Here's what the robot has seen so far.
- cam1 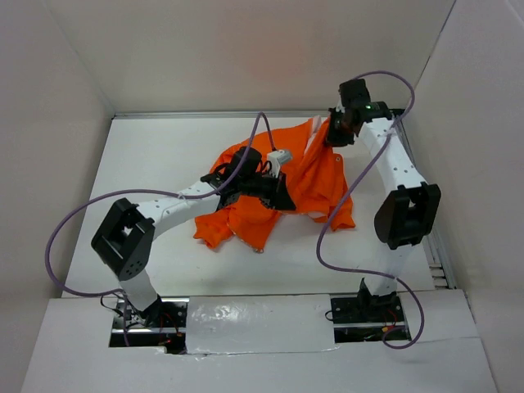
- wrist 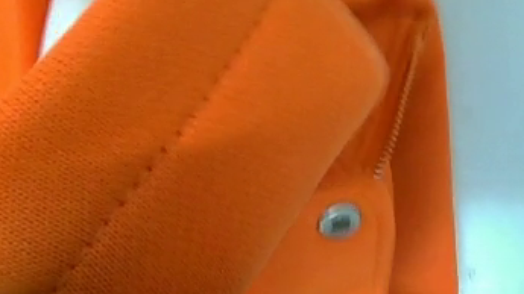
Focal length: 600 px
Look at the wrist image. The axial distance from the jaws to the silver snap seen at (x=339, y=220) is 3.5 inches.
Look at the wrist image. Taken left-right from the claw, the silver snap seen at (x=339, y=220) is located 3.0 inches right.
